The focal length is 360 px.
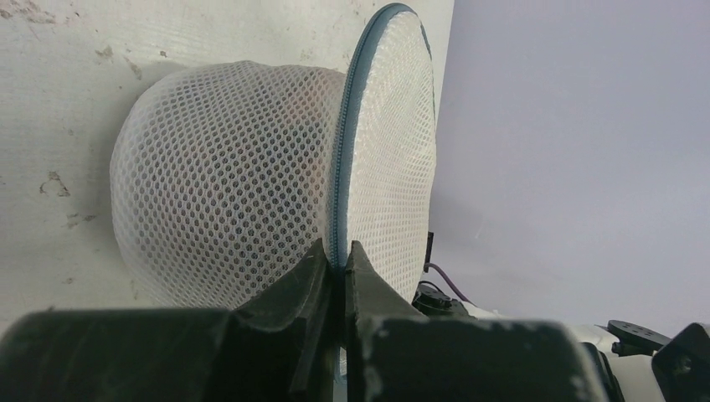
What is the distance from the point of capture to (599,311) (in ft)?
2.157

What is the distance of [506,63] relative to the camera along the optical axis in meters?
0.681

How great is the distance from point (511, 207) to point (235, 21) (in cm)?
61.8

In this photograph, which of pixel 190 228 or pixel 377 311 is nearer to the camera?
pixel 377 311

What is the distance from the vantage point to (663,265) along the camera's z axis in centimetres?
60.3

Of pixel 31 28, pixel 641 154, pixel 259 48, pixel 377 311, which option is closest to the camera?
pixel 377 311

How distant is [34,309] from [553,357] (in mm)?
237

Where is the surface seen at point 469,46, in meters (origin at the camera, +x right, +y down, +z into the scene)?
(0.229, -0.313, 0.710)

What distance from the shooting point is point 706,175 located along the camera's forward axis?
563 mm

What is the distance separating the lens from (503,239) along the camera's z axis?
0.725m

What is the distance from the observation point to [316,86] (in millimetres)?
163

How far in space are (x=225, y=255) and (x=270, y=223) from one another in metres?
0.027

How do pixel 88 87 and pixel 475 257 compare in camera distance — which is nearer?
pixel 88 87

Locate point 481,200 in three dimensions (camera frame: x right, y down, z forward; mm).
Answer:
(262, -10, 736)

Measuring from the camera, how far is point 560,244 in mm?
676

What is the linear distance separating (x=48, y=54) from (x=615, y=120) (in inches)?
29.16

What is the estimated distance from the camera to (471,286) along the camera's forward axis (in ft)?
2.524

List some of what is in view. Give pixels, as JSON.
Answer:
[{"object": "mesh", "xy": [242, 151]}]
